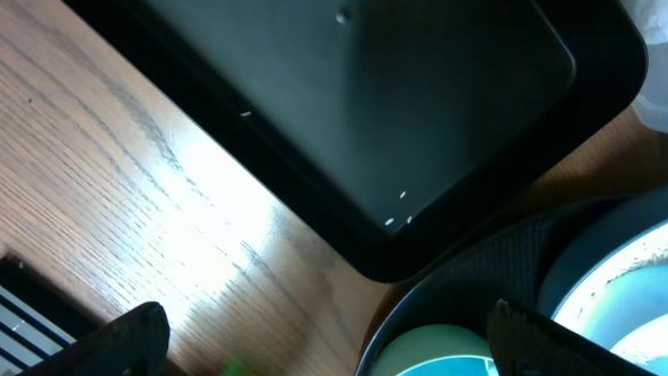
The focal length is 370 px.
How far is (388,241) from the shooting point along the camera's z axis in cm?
25.7

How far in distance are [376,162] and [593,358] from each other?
186mm

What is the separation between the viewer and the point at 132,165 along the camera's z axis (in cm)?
24.1

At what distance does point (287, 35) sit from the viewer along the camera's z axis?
8.55 inches

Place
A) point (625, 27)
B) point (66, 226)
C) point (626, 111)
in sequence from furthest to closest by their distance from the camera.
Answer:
point (66, 226), point (626, 111), point (625, 27)

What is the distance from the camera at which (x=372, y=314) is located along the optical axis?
0.914 ft

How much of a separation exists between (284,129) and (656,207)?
21.3 cm

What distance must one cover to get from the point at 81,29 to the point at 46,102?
0.172 feet

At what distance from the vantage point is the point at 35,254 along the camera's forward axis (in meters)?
0.261

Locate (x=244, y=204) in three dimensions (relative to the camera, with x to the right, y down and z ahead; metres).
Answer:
(-0.061, 0.012, 0.250)

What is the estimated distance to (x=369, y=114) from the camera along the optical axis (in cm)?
23.2

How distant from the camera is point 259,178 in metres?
0.213

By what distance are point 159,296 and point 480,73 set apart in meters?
0.271

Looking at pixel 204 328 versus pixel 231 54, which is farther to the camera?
pixel 204 328

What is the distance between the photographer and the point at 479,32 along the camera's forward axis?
8.56 inches

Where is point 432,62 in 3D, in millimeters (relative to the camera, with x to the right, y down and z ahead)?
(59, -76, 223)

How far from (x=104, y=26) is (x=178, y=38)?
3.8 cm

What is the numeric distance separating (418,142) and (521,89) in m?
0.070

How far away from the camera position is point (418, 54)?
221 mm

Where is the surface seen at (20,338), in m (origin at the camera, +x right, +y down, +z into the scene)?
(-0.232, 0.112, 0.266)

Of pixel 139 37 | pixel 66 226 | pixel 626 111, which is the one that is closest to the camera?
pixel 139 37

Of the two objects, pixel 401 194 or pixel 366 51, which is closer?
pixel 366 51

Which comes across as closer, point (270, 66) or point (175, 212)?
point (270, 66)
